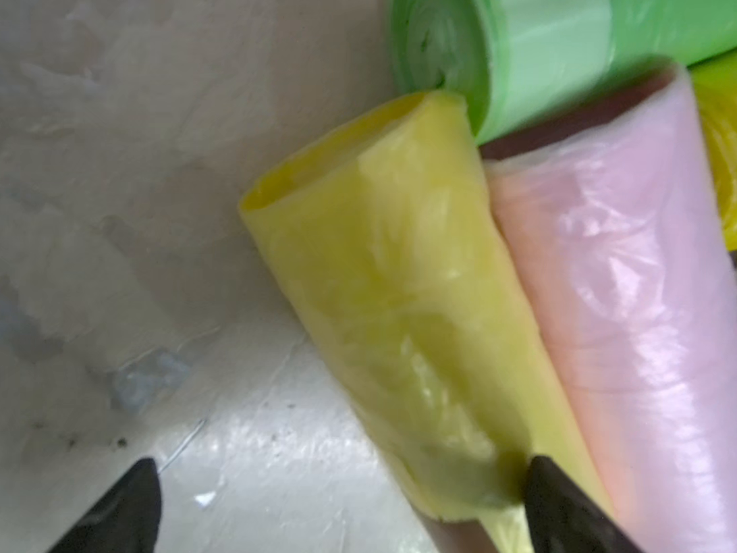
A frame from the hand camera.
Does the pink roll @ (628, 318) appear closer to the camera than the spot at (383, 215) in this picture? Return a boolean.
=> False
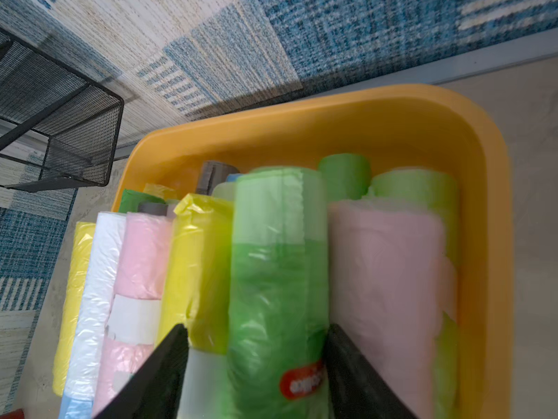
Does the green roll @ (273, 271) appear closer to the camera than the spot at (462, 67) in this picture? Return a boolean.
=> True
